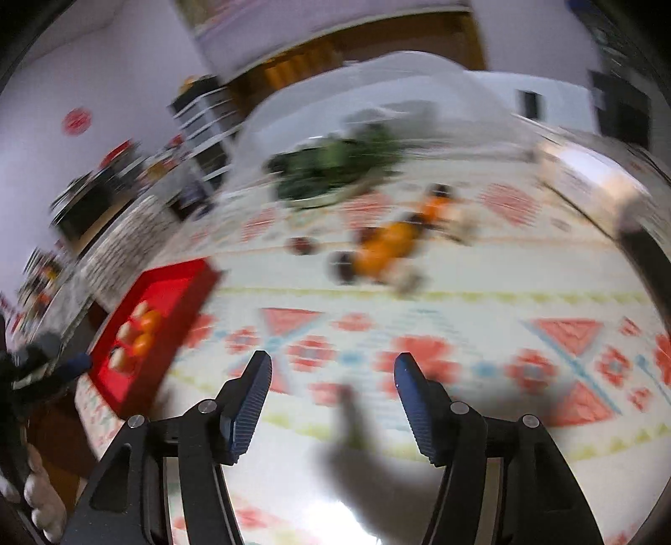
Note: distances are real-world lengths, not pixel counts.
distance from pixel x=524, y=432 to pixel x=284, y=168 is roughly forty-five centimetres
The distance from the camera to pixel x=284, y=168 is forty centimetres.
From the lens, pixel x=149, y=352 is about twenty-two centimetres away.
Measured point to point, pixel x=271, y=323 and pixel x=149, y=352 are fifteen centimetres apart.
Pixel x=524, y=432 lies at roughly five centimetres from the camera.
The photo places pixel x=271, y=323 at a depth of twenty-four centimetres.
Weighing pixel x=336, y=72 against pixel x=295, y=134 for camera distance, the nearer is pixel x=336, y=72.
